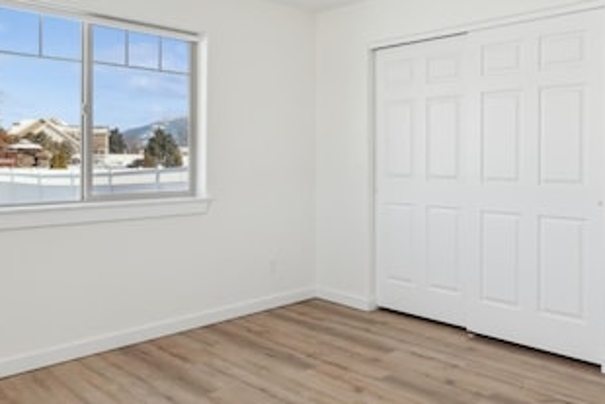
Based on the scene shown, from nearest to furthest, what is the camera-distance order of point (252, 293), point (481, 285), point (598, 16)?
point (598, 16), point (481, 285), point (252, 293)

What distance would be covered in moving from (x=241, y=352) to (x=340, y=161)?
6.06 ft

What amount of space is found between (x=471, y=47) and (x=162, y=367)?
2.92 meters

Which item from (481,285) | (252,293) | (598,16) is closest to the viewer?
(598,16)

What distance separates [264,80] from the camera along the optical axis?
15.0ft

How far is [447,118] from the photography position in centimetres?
400

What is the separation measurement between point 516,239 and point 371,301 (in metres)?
1.46

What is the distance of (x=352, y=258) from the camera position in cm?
473

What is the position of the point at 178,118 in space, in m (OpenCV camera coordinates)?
(-0.92, -0.66, 4.24)

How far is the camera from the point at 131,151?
13.2ft

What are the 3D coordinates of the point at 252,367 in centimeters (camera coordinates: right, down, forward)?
(-28, 98, 343)

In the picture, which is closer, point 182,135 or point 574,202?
point 574,202

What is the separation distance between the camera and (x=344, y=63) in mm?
4658

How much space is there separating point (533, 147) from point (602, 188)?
50cm

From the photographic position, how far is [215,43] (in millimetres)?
4231

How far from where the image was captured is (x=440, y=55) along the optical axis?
4003 millimetres

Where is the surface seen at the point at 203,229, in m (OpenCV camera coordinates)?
(-0.72, 0.19, 4.29)

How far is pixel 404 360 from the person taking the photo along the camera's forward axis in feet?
11.4

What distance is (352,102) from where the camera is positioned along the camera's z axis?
182 inches

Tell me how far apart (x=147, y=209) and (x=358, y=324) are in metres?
1.76

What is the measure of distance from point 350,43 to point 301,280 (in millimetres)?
2127

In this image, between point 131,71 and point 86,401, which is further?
point 131,71

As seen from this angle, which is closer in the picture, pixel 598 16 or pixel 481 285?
pixel 598 16
